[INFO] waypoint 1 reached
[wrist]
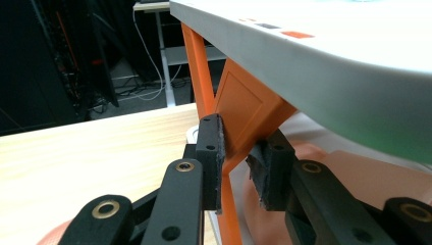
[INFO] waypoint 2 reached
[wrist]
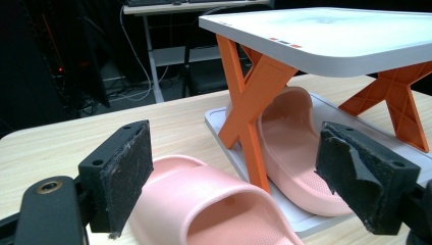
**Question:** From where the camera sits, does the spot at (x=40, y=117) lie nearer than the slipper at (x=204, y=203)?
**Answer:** No.

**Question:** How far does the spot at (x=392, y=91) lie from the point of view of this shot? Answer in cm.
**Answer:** 31.0cm.

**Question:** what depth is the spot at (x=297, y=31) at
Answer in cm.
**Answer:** 19.9cm.

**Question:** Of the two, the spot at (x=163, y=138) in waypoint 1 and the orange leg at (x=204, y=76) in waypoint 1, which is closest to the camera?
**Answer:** The orange leg at (x=204, y=76) in waypoint 1.

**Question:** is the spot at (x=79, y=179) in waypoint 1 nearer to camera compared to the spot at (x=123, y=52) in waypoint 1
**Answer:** Yes.

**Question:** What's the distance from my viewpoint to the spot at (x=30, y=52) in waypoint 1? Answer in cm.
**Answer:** 118.1cm.

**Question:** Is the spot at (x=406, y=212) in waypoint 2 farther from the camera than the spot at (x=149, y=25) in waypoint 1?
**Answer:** No.

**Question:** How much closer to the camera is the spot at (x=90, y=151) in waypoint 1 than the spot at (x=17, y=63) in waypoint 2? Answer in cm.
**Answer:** 89.9cm.

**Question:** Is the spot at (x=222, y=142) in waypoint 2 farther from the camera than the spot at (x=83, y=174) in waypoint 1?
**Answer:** Yes.

